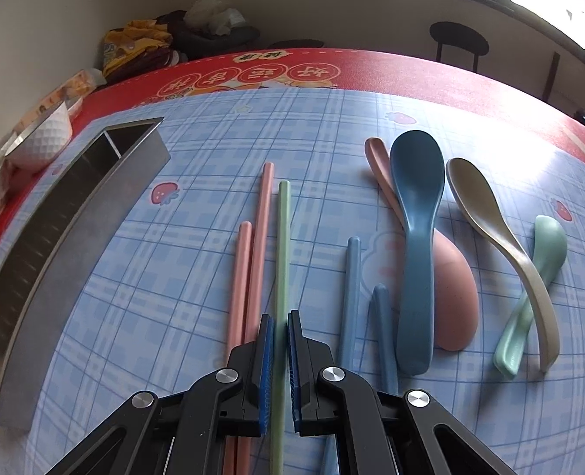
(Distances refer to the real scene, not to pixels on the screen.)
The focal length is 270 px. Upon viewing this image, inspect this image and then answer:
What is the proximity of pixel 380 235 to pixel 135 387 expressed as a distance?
16.2cm

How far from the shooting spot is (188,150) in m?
0.225

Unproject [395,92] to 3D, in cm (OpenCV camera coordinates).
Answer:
(12.0, -17.0, 26.3)

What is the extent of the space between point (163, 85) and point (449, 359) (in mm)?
513

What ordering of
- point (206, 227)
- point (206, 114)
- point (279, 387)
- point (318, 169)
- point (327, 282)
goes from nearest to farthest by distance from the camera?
point (279, 387) → point (327, 282) → point (206, 227) → point (318, 169) → point (206, 114)

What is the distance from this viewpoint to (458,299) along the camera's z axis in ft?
0.347

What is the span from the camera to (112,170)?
0.158 m

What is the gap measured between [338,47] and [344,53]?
0.745 metres

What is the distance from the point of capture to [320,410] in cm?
6.3

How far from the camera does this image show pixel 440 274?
0.363 feet

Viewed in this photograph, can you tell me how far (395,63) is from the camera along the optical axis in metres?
0.330

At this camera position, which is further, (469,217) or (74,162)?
(74,162)

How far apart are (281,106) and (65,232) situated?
22.5 centimetres

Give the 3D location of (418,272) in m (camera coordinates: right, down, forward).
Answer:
(0.057, 0.015, 0.112)

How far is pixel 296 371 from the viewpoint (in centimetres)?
7.9

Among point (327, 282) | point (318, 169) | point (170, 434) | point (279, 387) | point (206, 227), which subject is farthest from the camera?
point (318, 169)

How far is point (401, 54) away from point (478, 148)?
38.91 inches

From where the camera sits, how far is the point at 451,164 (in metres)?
0.153

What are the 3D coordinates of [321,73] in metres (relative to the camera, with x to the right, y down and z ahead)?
(0.040, -0.220, 0.309)

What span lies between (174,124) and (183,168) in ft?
0.330

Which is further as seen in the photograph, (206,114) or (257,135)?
(206,114)

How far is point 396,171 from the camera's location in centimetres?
16.1

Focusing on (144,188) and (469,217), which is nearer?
(469,217)
